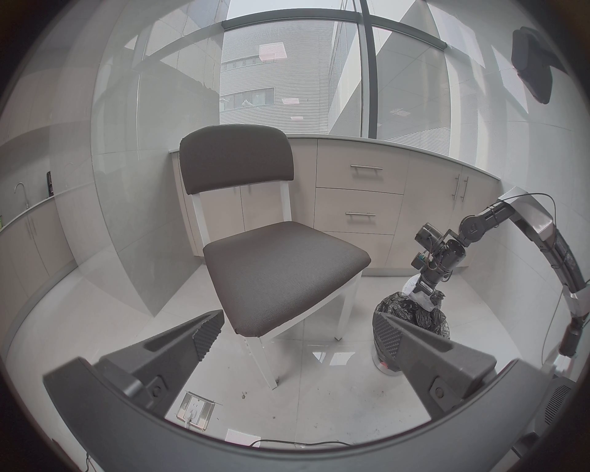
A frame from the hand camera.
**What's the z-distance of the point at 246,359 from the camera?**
Roughly 0.522 m.

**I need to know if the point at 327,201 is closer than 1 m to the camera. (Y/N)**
Y.

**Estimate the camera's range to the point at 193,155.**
Roughly 0.369 m.

